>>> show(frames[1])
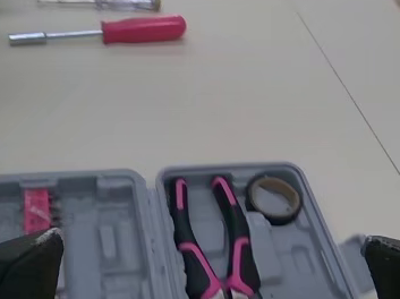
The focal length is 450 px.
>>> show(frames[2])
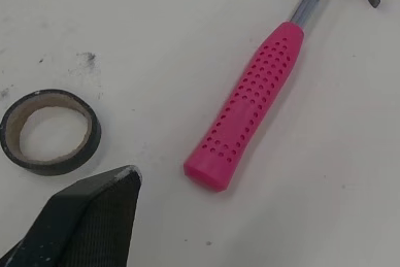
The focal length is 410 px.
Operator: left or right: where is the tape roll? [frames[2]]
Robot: left
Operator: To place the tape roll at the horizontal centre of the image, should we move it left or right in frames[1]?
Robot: left
